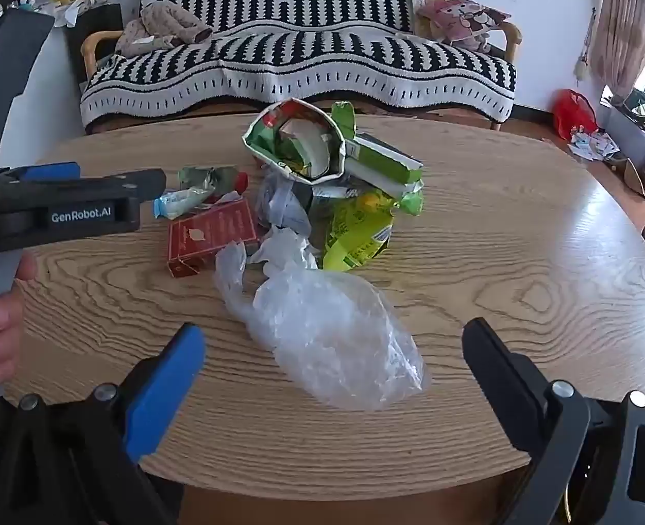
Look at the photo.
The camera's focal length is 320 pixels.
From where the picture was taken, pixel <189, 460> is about 17 cm away.
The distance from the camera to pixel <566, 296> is 26 cm.
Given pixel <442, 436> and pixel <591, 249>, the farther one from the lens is pixel <591, 249>.
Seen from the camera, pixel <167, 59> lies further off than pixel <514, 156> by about 38 cm.
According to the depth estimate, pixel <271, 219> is 29 cm from the camera.
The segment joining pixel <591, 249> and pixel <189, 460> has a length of 48 cm.
